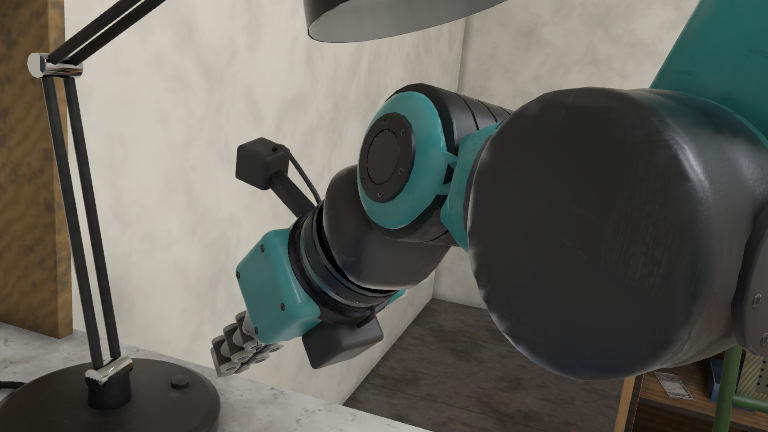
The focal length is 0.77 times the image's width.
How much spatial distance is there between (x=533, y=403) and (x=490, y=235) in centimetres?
216.0

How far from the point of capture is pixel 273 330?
0.318m

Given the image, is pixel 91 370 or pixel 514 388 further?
pixel 514 388

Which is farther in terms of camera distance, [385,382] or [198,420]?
[385,382]

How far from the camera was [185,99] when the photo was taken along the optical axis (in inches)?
39.47

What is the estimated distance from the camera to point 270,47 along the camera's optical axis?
4.028ft

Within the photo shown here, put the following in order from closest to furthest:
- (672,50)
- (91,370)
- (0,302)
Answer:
(672,50) → (91,370) → (0,302)

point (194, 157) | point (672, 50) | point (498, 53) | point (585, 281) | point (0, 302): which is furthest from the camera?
point (498, 53)

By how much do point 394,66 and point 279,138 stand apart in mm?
770

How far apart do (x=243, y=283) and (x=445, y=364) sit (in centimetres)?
217.1

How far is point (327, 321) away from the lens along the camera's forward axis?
0.317 meters

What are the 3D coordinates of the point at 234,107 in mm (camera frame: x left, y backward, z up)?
(287, -1142, 208)

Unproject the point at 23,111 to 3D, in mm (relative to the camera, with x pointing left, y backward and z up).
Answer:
(339, -558, 98)

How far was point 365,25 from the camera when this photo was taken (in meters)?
0.384

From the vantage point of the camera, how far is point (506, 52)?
2777 millimetres

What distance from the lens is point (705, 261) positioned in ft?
0.439

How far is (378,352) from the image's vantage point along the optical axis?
2355mm

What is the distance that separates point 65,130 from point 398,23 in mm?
359

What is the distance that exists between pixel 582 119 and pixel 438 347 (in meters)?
2.475

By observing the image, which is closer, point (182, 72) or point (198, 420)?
point (198, 420)

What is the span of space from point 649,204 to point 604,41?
275.9cm

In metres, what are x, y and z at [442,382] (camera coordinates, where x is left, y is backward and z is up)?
(-0.223, -2.260, -0.633)

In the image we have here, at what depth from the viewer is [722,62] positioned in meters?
0.176
